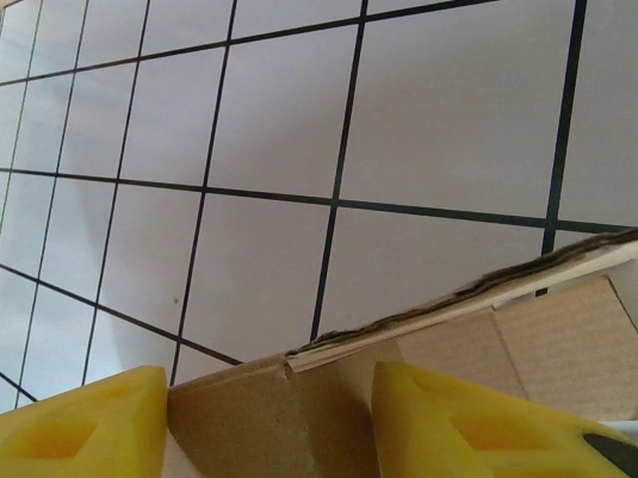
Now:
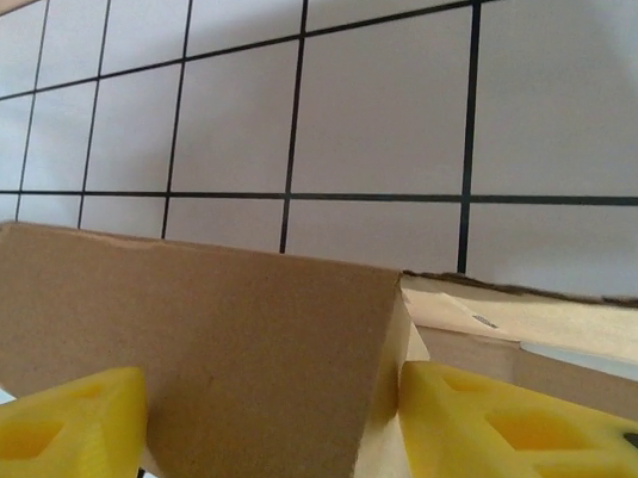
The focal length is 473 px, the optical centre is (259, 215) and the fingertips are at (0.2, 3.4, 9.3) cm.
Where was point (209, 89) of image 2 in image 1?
[254, 75]
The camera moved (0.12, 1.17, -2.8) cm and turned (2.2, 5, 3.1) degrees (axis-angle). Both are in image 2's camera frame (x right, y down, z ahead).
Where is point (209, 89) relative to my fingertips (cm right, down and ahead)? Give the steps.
Match in image 1: (254, 75)
Lens distortion: small
Corrected for the turn = (254, 75) rotated by (-2.2, -5, -3.1) degrees = (206, 95)
Shift in y = 95 − 89 = 6 px, too small to triangulate
Estimated depth ≈ 32.8 cm
Right of the camera = (x − centre x) × depth ÷ focal length = (209 − 259) × 32.8 ÷ 473 = -3.5 cm
Down from the camera = (y − centre y) × depth ÷ focal length = (89 − 215) × 32.8 ÷ 473 = -8.7 cm
From the fingertips = (right, down, depth) − fingertips = (-3.5, -8.7, 32.8) − (0.2, 3.4, 9.3) = (-3.7, -12.1, 23.5) cm
Between the fingers? no
